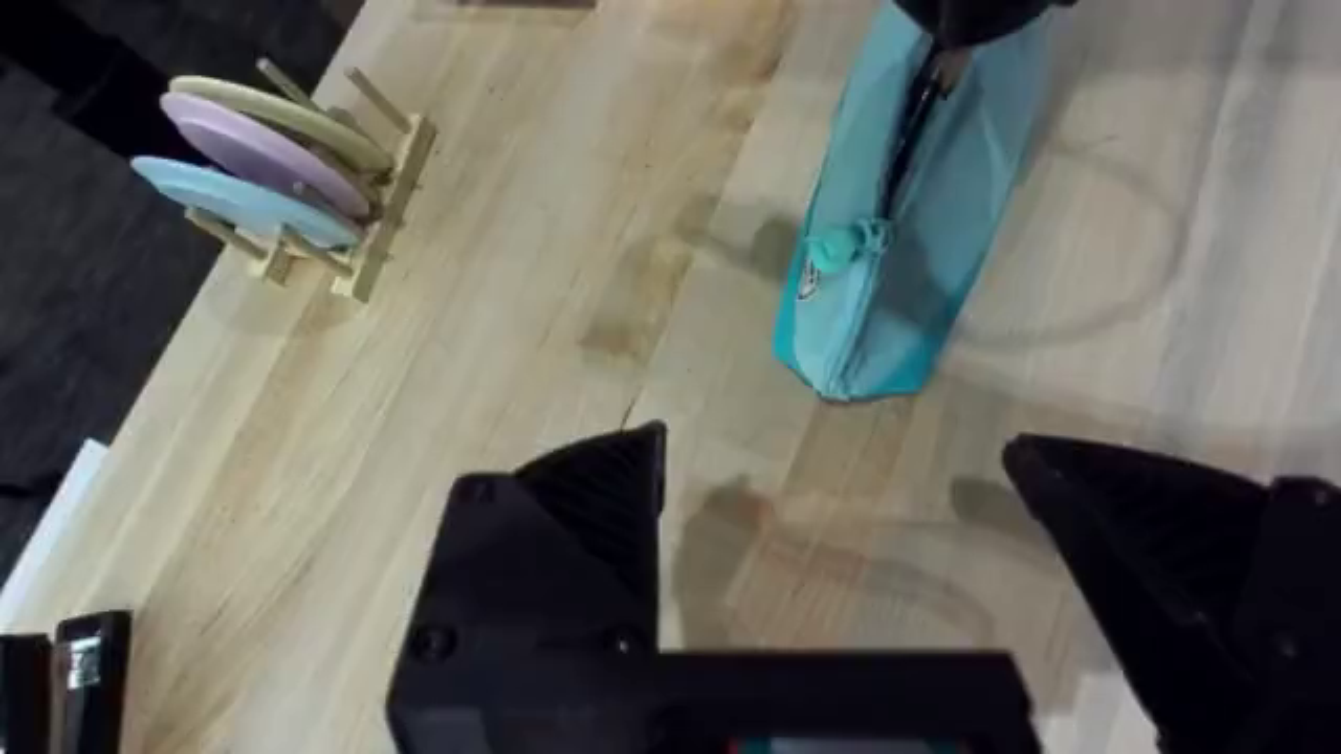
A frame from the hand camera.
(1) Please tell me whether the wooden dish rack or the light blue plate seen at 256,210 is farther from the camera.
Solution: wooden dish rack
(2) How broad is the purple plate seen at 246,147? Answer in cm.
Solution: 2.9
